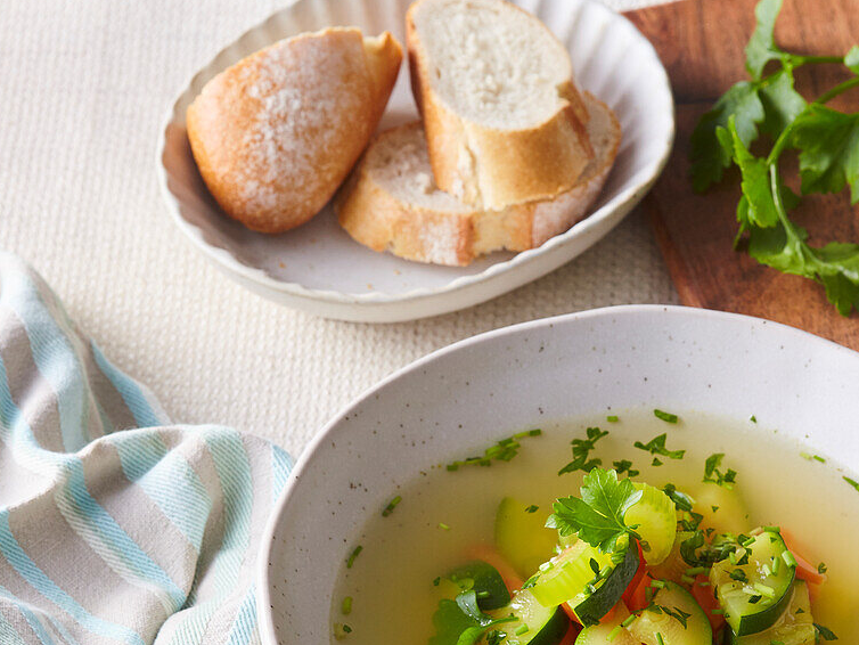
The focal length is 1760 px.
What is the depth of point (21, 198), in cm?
66.9
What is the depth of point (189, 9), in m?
0.742
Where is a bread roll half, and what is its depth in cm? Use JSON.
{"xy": [448, 221], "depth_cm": 60.1}
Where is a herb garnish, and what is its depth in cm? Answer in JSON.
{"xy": [596, 509], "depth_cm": 46.8}
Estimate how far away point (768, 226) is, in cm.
60.1
